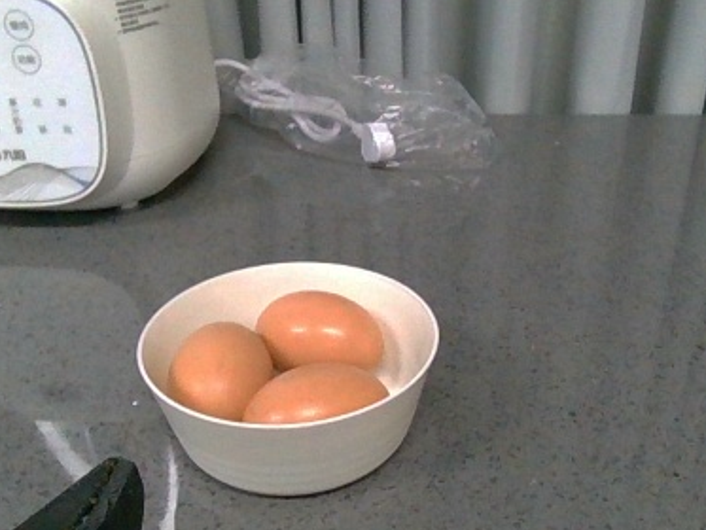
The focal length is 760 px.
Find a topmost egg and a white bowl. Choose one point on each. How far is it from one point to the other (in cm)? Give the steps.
Topmost egg: at (309, 328), depth ≈ 31.8 cm
White bowl: at (277, 460), depth ≈ 26.2 cm
Offset across the image ≈ 4.5 cm
Depth offset = 31.8 - 26.2 = 5.6 cm
Distance = √(offset across the image² + depth offset²) = √(4.5² + 5.6²) = 7.2 cm
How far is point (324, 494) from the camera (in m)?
0.287
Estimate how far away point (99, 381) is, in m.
0.351
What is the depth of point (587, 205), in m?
0.529
